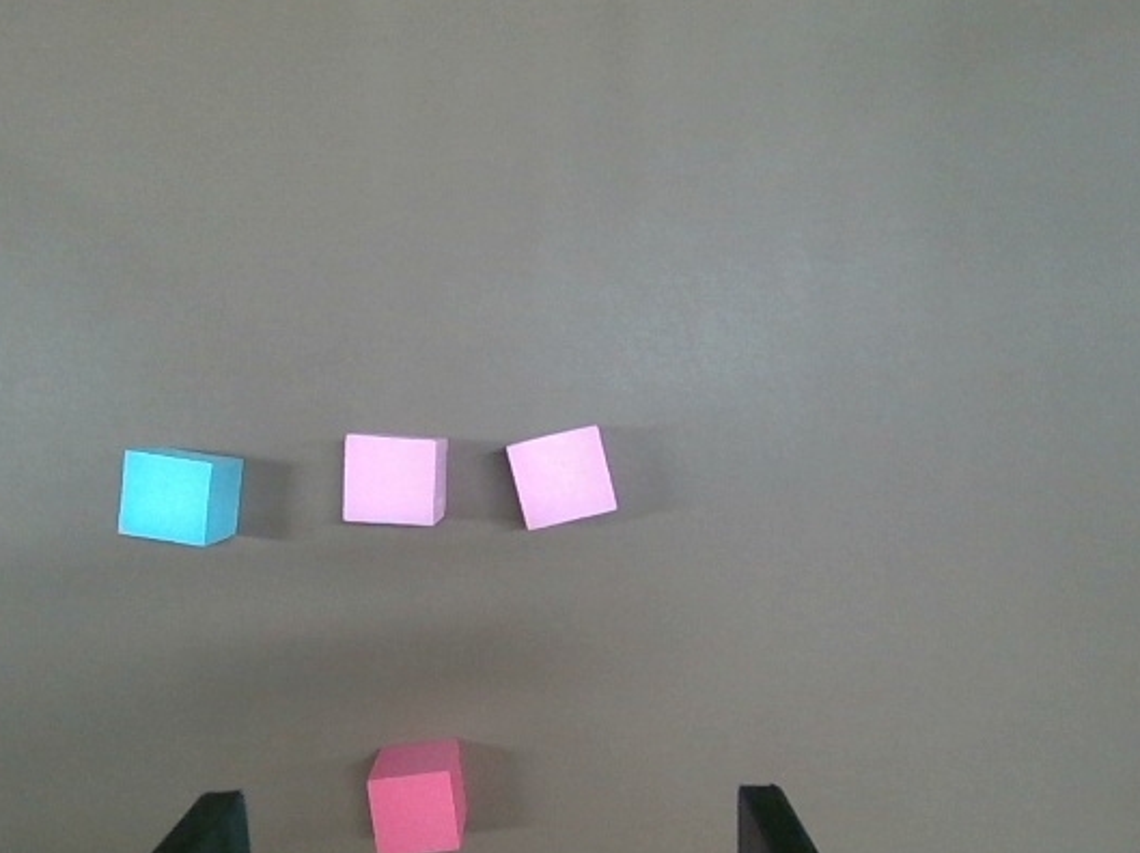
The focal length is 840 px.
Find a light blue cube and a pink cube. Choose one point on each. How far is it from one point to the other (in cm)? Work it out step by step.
Light blue cube: pixel (179, 498), depth ≈ 56.5 cm
Pink cube: pixel (419, 804), depth ≈ 58.4 cm
Difference in the image plane ≈ 26.8 cm
Depth difference = 58.4 − 56.5 = 1.9 cm
Straight-line distance = √(difference in the image plane² + depth difference²) = √(26.8² + 1.9²) = 26.9 cm
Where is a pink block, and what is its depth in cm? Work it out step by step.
Position in the image: (561, 472)
Opposite edges: (518, 488), (606, 467)
Size in pixels = √((606 − 518)² + (488 − 467)²) = 90 px
Real size ≈ 6.1 cm
Depth = focal length × real size / size in pixels = 840 × 6.1 / 90 = 56.9 cm
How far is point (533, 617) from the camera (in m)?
0.631
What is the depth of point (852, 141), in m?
0.597
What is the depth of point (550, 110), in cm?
59.8
